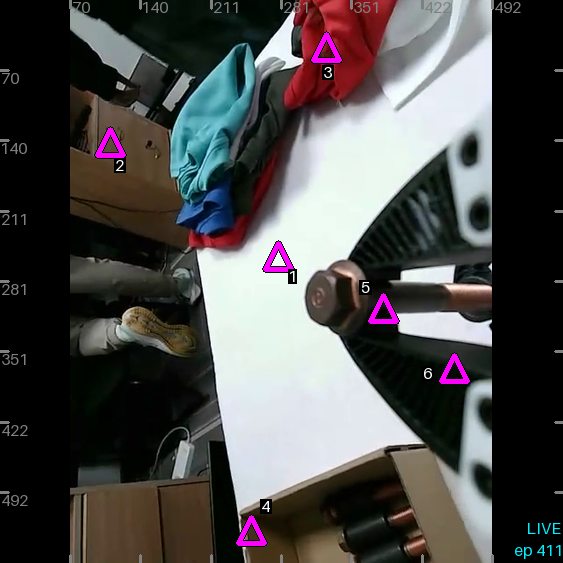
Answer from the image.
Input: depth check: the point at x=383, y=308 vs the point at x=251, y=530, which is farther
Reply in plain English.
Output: the point at x=251, y=530
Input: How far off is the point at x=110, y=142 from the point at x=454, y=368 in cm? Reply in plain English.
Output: That's roughly 164.8 cm.
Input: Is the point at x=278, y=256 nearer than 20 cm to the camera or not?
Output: no
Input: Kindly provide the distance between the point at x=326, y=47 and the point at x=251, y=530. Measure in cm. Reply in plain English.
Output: Best guess: 40.4 cm.
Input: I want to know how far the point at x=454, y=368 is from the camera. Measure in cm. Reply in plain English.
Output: It's about 7.8 cm away.
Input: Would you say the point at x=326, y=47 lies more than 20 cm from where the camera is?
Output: yes
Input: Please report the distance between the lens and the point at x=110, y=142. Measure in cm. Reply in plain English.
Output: About 148.6 cm from the camera.
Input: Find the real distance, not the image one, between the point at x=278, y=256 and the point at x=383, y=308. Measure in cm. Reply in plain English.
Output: About 29.1 cm apart.
